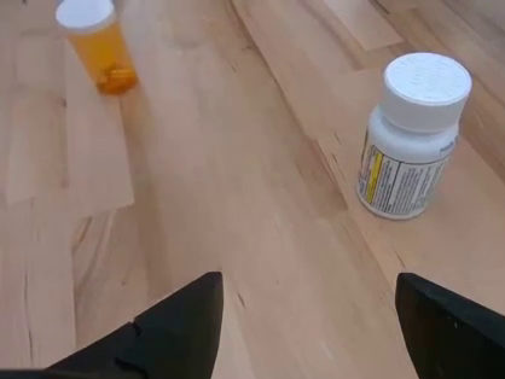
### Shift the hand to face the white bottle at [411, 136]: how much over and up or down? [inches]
2.3 in right, 1.0 in up.

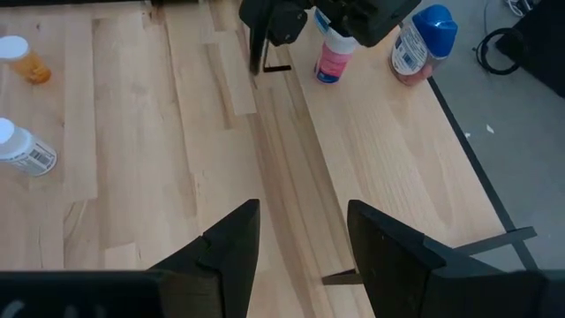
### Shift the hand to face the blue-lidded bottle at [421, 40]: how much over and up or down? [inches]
6.5 in right, 2.9 in up.

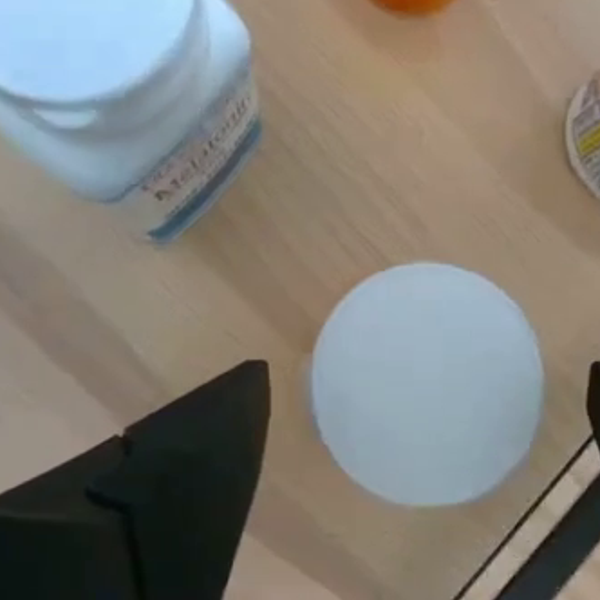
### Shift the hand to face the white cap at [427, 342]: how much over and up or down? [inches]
0.1 in left, 0.3 in up.

